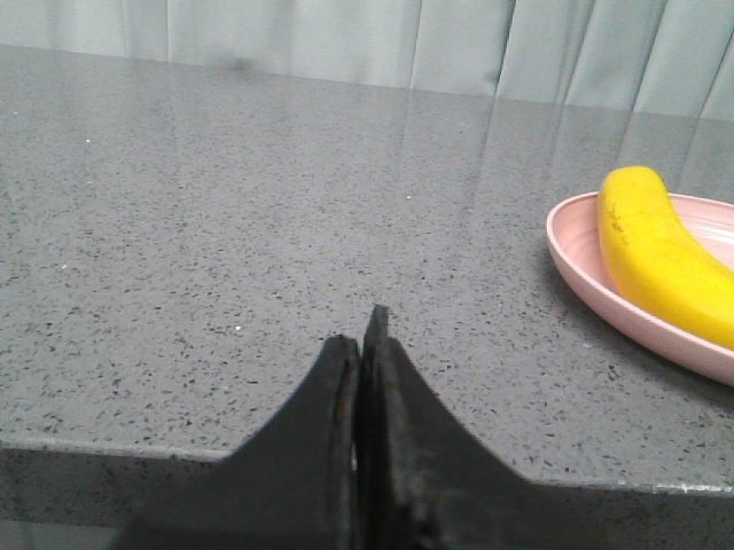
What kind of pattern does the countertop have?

The countertop is covered in fine light and dark speckles.

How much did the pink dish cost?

I can't tell the dish's price from the photo.

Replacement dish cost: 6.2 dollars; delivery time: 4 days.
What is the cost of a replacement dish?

6.2 dollars

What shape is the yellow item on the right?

It is long and rounded, with a blunt end.

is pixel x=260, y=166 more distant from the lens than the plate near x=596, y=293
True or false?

True.

